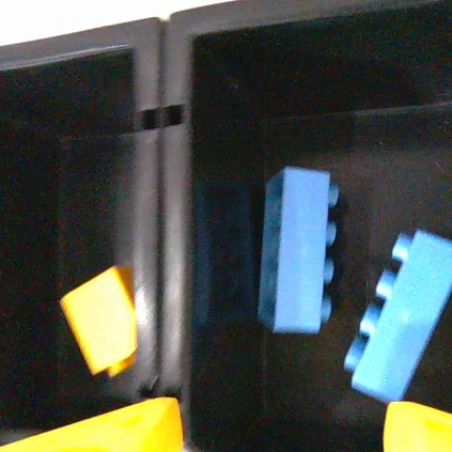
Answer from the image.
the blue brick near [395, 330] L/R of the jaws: Right
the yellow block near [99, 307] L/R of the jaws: Left
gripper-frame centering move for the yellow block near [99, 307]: 8 cm left, 3 cm down
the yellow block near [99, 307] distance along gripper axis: 9 cm
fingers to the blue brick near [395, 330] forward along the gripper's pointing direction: 6 cm
